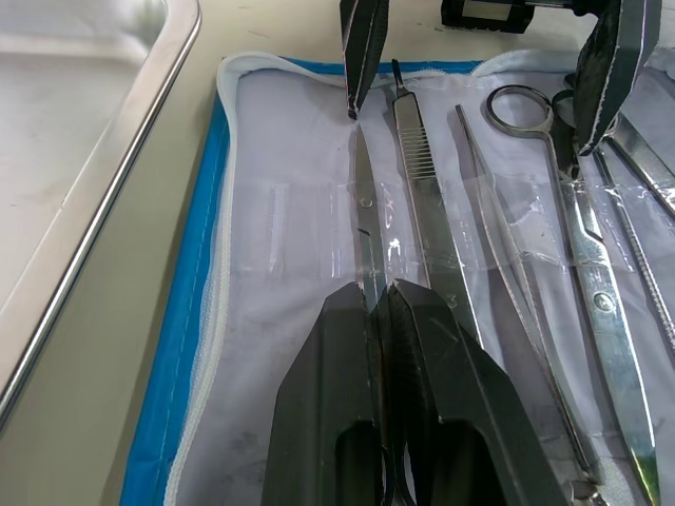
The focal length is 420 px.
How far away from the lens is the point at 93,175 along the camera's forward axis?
10.6cm

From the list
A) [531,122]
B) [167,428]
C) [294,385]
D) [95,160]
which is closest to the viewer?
[294,385]

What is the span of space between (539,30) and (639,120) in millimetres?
67

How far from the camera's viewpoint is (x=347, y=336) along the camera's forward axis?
2.78 inches

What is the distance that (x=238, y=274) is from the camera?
0.11 m

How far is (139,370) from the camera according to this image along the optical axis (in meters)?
0.10

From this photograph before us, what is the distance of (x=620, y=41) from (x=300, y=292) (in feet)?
0.38

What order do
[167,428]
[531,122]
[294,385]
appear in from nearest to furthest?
[294,385] → [167,428] → [531,122]

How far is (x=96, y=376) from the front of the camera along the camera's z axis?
0.10m

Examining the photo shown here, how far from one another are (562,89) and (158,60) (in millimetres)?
142

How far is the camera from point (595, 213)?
120mm

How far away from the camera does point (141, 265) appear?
0.393 feet

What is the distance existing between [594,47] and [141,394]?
0.17m

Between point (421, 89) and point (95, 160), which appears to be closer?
point (95, 160)

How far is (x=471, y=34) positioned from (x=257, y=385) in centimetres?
17.0

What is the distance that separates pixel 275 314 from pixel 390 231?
3.9cm

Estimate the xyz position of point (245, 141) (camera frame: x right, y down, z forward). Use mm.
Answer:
(-30, -36, 134)

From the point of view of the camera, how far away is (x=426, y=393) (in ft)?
0.20

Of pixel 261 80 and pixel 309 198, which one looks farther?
pixel 261 80

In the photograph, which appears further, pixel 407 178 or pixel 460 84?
pixel 460 84

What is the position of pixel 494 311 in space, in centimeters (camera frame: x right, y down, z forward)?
(3.8, 1.4, 10.2)

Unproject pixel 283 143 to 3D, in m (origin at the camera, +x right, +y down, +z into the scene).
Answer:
(-0.018, -0.036, 0.135)

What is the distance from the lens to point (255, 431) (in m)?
0.09
